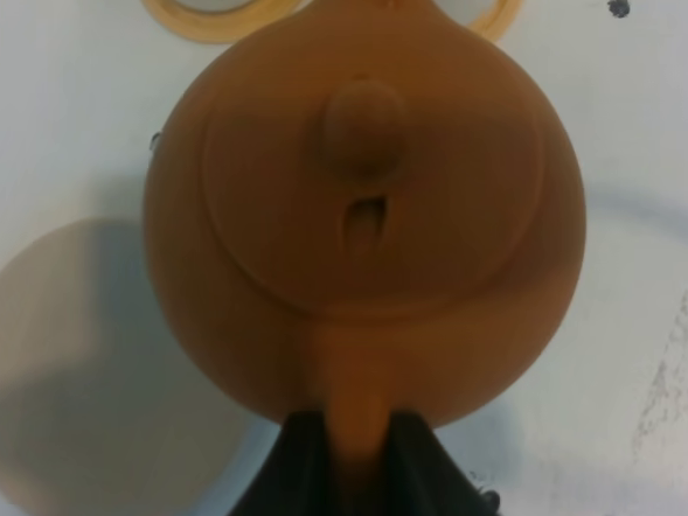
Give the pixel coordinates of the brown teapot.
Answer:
[365,202]

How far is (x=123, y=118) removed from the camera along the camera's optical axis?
0.887 ft

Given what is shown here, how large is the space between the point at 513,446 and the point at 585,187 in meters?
0.09

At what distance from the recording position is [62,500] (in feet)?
0.82

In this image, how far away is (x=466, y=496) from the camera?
7.7cm

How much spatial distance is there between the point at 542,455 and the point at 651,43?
137mm

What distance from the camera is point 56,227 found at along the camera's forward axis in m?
0.27

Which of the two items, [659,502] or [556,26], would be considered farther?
[556,26]

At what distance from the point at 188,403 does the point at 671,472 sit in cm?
15.5

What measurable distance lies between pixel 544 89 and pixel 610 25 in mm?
29

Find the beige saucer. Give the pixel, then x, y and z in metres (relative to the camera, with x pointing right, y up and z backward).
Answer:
(55, 391), at (-0.104, -0.048, -0.256)

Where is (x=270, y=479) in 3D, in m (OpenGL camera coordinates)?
(-0.008, -0.025, -0.081)

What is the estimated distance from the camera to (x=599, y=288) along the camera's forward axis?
0.23 metres

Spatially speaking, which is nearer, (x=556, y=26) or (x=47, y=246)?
(x=556, y=26)

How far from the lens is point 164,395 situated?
24.8cm

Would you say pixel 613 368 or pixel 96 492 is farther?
pixel 96 492

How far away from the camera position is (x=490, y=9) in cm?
24.1

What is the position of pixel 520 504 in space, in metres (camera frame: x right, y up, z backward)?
(0.055, -0.077, -0.222)

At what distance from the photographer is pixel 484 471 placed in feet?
0.74
